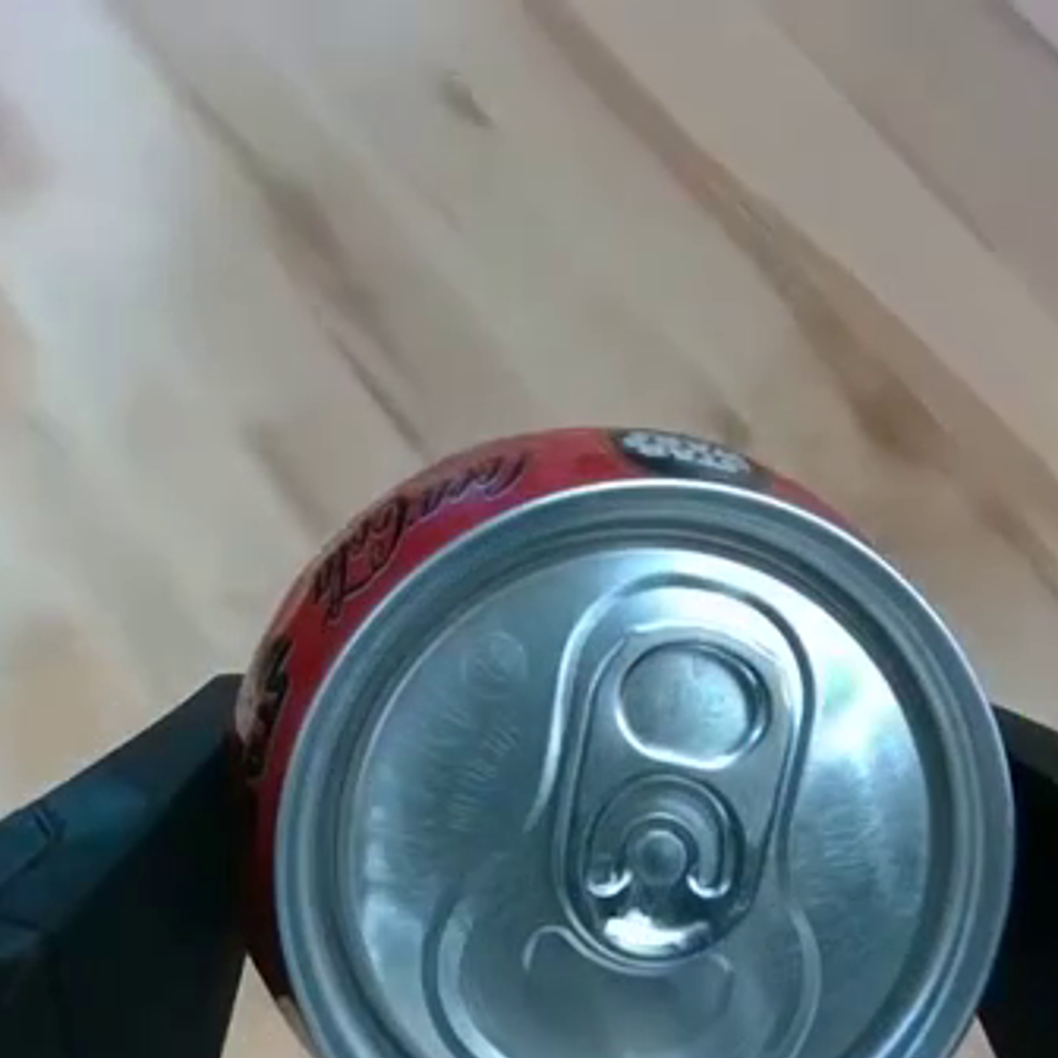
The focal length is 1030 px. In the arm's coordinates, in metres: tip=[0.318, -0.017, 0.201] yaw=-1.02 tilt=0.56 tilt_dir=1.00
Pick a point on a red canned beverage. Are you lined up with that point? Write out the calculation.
Red canned beverage: at (631, 854)
Where the gripper would land: (614, 730)
Error right in the picture: about 0.007 m
Error up in the picture: about -0.008 m
Picture right, in the arm's axes = (cos(yaw), sin(yaw)) = (cos(-1.02), sin(-1.02)) = (0.523, -0.852)
Picture up, in the arm's axes = (-sin(yaw), cos(yaw)) = (0.852, 0.523)
Move = error right * picture right + error up * picture up = 0.007 * (0.523, -0.852) + (-0.008) * (0.852, 0.523) = (-0.003, -0.010) m
Target = tip + move = (0.318, -0.017) + (-0.003, -0.010) = (0.315, -0.027) m
Length of the move = sqrt((-0.003)^2 + (-0.010)^2) = 0.010 m
Lined up (within 0.02 m)? 0.010 < 0.02, so yes
